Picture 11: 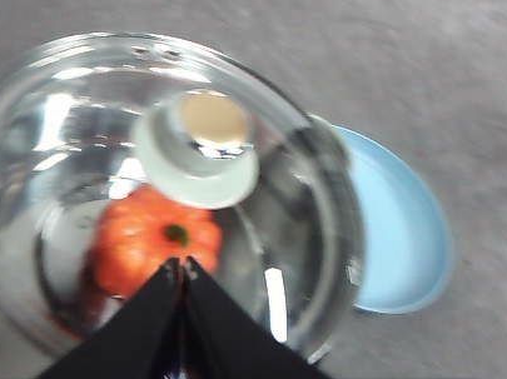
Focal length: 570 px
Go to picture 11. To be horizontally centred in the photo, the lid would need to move right.
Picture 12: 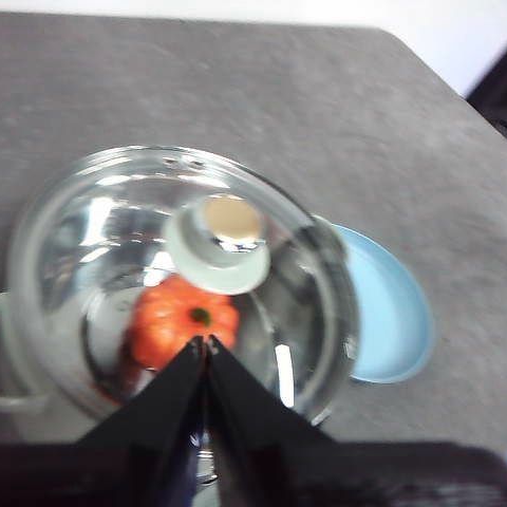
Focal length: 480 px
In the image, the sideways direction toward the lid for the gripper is left.
